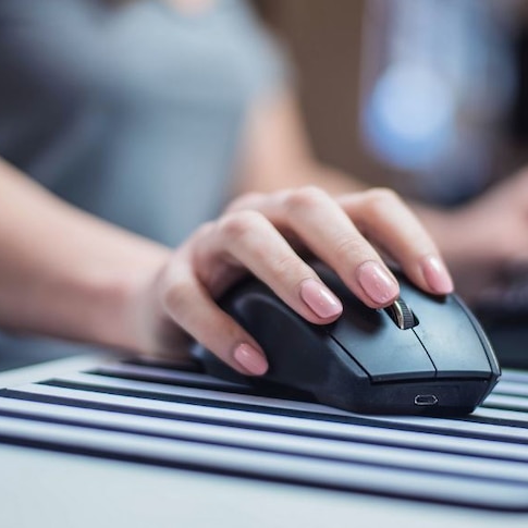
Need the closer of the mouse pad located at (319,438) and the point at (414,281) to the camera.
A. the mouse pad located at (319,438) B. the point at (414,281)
A
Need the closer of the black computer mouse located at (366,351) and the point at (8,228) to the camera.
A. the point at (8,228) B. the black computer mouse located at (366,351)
B
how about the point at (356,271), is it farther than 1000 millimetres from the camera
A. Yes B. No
B
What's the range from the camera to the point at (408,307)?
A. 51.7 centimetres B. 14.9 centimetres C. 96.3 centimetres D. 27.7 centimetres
A
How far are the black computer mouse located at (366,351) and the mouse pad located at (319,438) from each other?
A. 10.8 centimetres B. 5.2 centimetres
B
